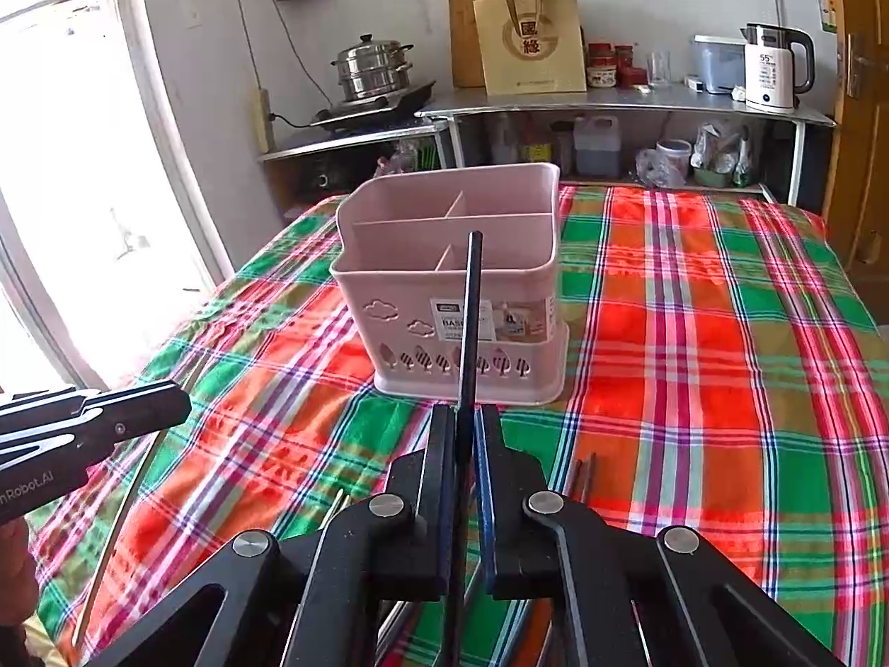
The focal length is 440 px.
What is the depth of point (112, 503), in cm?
26.0
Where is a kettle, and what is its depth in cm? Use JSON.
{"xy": [771, 61], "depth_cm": 74.6}
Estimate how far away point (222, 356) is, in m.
0.404
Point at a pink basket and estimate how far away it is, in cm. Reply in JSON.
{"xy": [405, 228], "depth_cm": 29.4}
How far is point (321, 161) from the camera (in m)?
1.459
